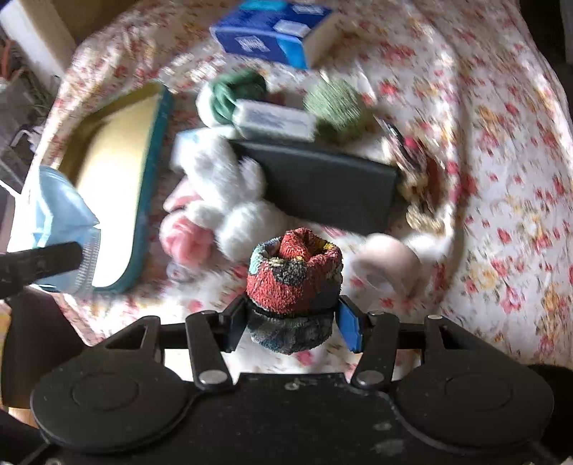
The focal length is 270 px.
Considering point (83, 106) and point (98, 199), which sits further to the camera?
point (83, 106)

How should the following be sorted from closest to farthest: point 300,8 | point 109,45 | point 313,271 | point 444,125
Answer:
1. point 313,271
2. point 444,125
3. point 300,8
4. point 109,45

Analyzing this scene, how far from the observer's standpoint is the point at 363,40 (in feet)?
1.006

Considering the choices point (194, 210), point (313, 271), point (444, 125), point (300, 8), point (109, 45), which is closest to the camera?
point (313, 271)

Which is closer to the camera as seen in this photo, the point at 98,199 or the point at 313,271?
the point at 313,271

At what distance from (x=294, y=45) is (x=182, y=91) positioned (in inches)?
7.14

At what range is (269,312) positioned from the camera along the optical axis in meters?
0.117

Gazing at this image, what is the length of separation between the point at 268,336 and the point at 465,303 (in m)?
0.169

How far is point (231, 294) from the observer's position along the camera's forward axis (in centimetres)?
22.5

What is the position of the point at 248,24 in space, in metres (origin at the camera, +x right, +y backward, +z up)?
(-0.060, -0.271, 0.283)

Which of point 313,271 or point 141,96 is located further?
point 141,96

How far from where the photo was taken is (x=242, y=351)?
20.1 cm

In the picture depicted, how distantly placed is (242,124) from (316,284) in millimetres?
178

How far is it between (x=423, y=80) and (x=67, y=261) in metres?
0.400

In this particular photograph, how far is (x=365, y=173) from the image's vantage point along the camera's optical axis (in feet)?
0.637

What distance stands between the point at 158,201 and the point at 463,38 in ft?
1.789

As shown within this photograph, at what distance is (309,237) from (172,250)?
0.456 feet

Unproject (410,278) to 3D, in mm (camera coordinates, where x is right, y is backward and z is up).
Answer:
(80, -170, -29)

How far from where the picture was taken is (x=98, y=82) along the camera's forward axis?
331 millimetres

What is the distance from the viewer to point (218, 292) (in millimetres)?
228

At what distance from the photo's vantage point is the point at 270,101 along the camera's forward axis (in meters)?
0.299

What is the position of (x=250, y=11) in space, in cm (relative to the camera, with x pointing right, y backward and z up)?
(-6.3, -27.9, 32.1)

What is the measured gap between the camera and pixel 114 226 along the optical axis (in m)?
0.267
